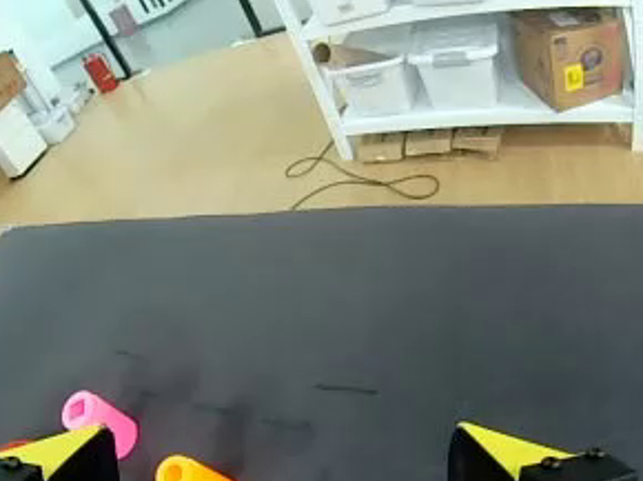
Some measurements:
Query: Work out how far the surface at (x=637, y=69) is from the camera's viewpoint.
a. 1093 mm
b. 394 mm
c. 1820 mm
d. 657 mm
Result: a
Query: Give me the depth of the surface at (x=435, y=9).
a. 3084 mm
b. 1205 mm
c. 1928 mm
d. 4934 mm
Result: b
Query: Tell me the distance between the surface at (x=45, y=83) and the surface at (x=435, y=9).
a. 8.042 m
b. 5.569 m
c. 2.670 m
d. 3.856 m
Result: d
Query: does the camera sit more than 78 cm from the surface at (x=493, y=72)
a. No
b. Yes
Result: b
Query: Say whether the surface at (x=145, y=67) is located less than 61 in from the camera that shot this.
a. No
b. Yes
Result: a
